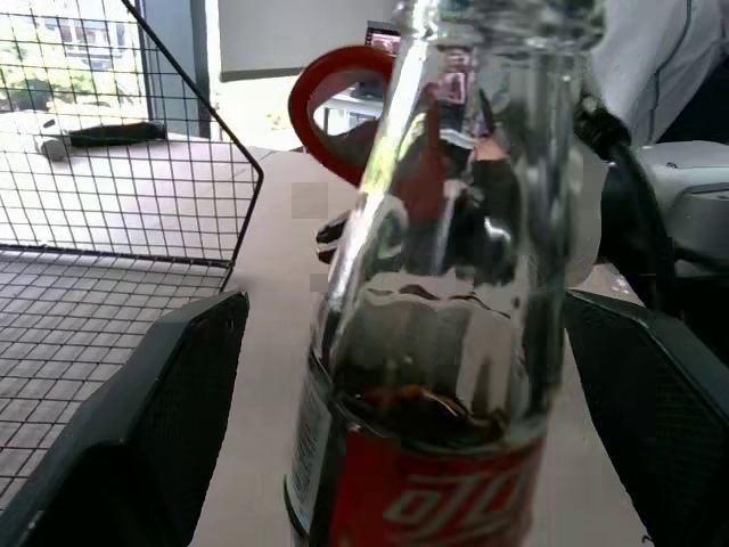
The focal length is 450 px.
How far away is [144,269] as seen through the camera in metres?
0.30

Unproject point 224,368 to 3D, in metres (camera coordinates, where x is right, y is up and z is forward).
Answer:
(-0.025, -0.017, 0.082)

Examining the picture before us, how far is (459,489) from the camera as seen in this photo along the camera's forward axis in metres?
0.07

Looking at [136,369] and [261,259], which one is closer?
[136,369]

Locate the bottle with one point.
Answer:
(444,377)

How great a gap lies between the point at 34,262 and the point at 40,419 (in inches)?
6.20

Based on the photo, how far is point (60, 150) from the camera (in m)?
0.51

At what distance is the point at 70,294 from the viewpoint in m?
0.27

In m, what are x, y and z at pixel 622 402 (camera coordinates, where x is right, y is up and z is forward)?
(0.043, -0.021, 0.074)

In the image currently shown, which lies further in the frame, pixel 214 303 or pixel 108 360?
pixel 108 360

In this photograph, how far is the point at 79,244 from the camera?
32.2 cm

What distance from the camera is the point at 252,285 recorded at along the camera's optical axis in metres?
0.30

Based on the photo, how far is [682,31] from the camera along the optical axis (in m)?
0.59

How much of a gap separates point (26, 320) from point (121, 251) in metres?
0.09

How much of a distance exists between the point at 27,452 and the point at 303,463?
152 millimetres

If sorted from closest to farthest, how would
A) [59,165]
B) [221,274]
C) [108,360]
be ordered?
[108,360] → [221,274] → [59,165]

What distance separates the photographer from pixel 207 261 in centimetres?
31.2

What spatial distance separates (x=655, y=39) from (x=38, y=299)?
0.74 meters
